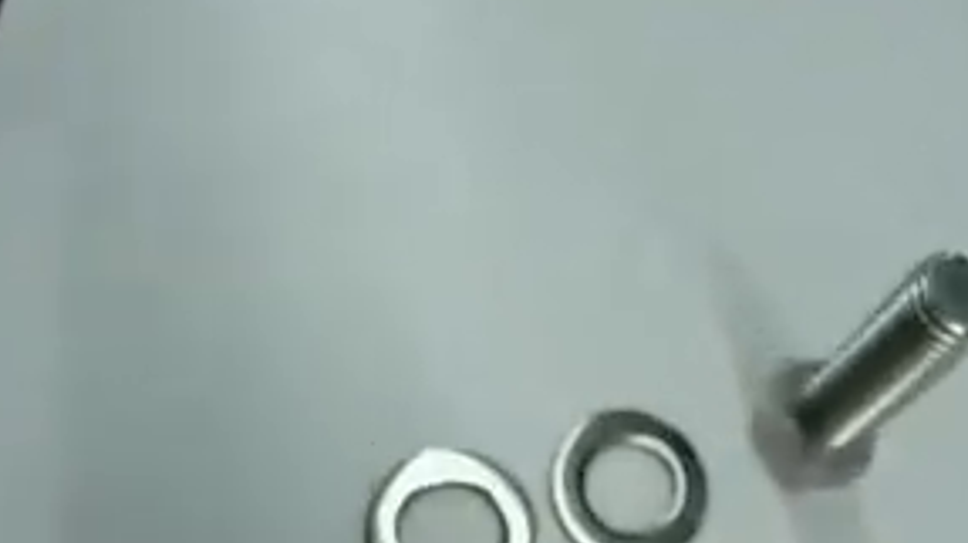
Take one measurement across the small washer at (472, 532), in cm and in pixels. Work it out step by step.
Real span: about 3.3 cm
Edges: (369, 532), (531, 532)
Span in the image = 531 - 369 = 162 px
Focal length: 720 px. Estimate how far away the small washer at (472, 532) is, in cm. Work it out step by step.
Distance = focal length * real span / span in the image = 720 * 3.3 / 162 = 14.7 cm
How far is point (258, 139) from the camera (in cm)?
20.0
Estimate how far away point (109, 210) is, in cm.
18.9
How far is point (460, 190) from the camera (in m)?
0.19
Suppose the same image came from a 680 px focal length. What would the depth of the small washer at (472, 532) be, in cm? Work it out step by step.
Distance = focal length * real span / span in the image = 680 * 3.3 / 162 = 13.9 cm
